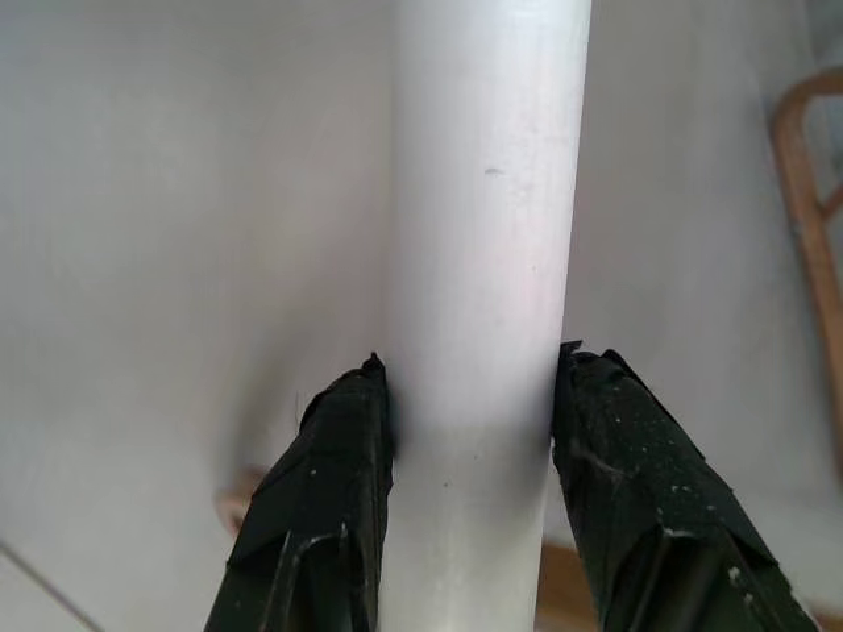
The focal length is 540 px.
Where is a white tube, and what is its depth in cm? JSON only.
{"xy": [490, 73], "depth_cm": 7.7}
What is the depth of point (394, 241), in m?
0.091
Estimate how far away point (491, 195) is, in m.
0.080
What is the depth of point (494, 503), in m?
0.091
